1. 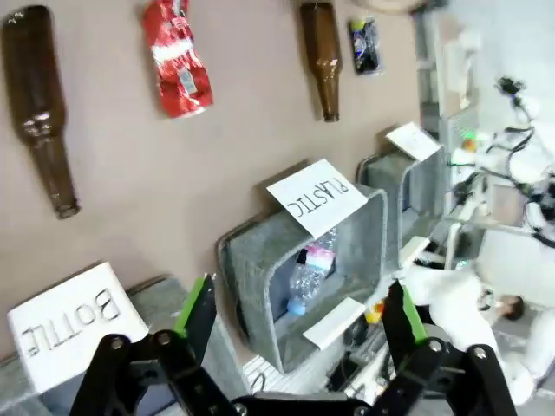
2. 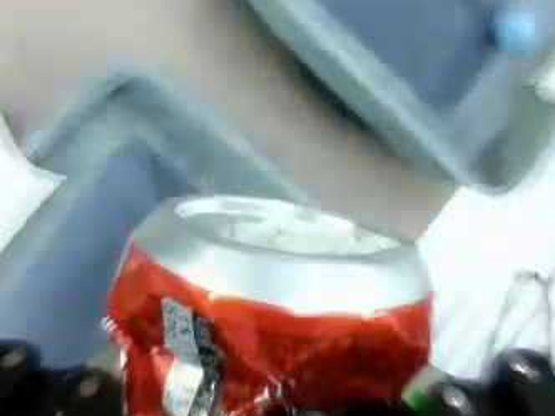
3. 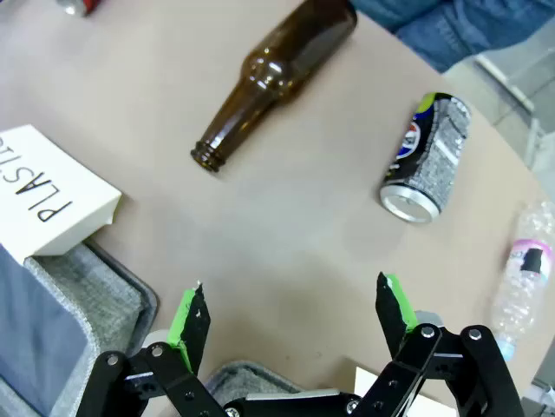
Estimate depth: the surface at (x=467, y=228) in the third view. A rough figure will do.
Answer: Roughly 27 centimetres.
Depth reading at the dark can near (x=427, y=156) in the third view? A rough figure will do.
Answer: About 23 centimetres.
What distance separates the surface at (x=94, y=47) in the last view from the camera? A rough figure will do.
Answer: The depth is 25 centimetres.
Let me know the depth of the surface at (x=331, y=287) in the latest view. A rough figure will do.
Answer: 25 centimetres.
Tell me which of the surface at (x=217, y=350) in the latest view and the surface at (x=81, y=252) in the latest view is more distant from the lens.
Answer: The surface at (x=217, y=350) in the latest view is further.
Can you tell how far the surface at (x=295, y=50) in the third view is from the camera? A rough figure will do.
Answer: 22 centimetres.
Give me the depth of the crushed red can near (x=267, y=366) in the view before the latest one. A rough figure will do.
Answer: Close to 10 centimetres.
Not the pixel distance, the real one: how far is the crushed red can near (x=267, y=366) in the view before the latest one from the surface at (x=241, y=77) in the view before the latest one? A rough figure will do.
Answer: My estimate is 30 centimetres.
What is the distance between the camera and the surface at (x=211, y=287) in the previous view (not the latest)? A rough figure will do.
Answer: The surface at (x=211, y=287) in the previous view (not the latest) sits about 10 centimetres away.
